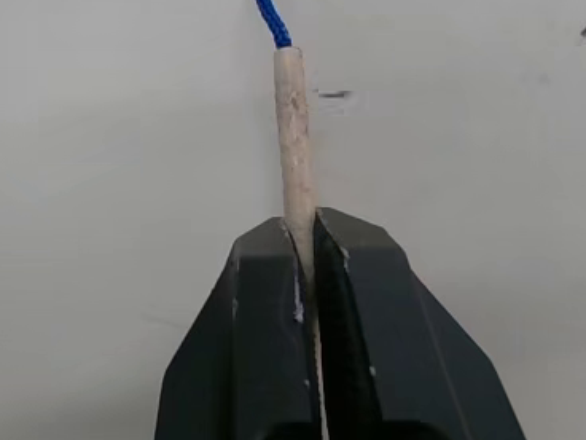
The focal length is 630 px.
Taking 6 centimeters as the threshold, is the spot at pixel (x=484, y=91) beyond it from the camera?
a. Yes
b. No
a. Yes
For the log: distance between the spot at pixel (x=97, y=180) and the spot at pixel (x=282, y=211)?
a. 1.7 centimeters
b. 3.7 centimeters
b. 3.7 centimeters
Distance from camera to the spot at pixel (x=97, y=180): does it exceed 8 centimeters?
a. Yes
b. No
a. Yes
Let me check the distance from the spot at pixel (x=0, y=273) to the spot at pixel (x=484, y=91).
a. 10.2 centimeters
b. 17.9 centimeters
a. 10.2 centimeters
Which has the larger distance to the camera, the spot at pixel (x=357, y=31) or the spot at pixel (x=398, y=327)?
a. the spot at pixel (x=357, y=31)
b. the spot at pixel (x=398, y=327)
a. the spot at pixel (x=357, y=31)
